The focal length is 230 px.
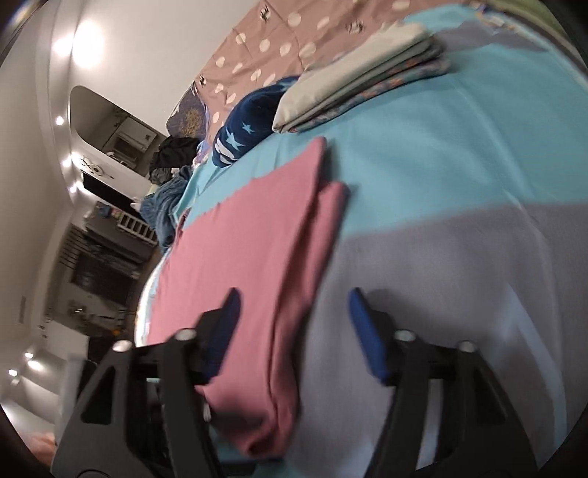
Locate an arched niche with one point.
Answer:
(110, 124)

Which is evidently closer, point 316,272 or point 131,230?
point 316,272

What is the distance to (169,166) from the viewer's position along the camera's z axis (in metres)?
1.280

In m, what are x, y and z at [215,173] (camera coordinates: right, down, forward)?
(-0.308, -0.229, 0.819)

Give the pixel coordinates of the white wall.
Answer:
(154, 48)

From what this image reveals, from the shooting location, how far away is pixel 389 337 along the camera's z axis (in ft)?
0.247

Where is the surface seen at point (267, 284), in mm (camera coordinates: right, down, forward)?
(-22, 42, 179)

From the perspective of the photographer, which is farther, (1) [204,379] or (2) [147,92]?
(2) [147,92]

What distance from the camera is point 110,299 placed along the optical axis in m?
3.485

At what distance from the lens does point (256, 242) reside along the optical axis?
0.220 meters

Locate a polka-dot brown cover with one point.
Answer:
(279, 33)

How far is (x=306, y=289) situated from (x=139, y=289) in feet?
16.658

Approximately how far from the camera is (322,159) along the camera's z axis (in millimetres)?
216

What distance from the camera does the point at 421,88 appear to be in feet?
0.539

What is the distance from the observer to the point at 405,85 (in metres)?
0.180

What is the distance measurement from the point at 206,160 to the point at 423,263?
105.4 centimetres

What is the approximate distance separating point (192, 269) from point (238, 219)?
126mm

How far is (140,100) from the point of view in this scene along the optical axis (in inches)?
54.12

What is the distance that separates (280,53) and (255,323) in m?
1.019

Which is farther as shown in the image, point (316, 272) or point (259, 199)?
point (259, 199)
